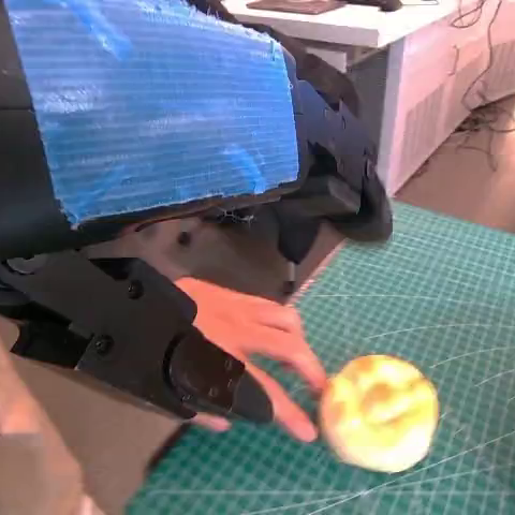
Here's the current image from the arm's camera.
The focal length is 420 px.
How wide must the gripper open to fit around the round bun at (378, 405)? Tell me briefly.
Answer:
Roughly 0.074 m.
